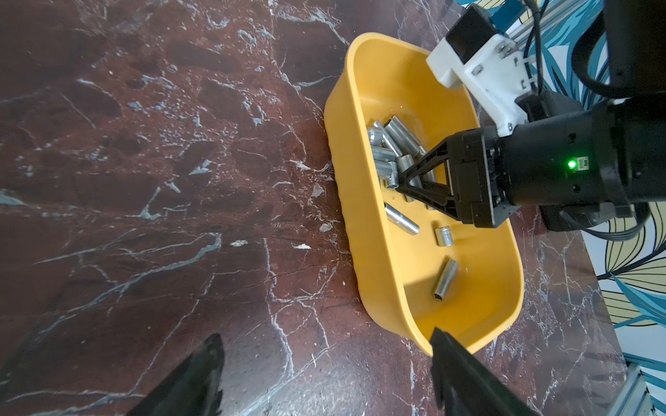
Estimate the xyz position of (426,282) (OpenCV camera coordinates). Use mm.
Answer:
(98, 74, 254)

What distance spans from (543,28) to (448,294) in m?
0.711

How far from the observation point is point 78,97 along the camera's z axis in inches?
5.71

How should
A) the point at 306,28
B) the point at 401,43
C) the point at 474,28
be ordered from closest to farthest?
the point at 474,28
the point at 401,43
the point at 306,28

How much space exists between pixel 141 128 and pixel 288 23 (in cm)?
17.5

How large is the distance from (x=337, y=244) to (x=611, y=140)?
0.181 m

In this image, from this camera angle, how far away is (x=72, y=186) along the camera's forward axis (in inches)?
5.30

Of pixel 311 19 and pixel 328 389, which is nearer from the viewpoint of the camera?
pixel 328 389

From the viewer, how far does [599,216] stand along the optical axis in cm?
39.7

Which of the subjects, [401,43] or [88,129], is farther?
[401,43]

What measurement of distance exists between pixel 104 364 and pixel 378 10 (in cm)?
43.3

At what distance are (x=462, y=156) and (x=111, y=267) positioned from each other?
0.770ft

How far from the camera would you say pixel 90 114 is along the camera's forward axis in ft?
0.480

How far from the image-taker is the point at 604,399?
397 millimetres

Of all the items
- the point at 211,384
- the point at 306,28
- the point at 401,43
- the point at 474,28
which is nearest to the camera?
the point at 211,384

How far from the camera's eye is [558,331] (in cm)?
37.6

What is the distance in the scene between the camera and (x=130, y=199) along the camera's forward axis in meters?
0.147

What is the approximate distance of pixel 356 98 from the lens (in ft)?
0.565

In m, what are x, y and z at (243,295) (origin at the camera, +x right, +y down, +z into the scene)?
(-0.063, 0.057, 0.167)

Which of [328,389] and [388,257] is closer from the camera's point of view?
[388,257]

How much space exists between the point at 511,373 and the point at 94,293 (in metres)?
0.410

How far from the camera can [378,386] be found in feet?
0.664

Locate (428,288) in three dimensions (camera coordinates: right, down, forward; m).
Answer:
(0.099, 0.079, 0.253)
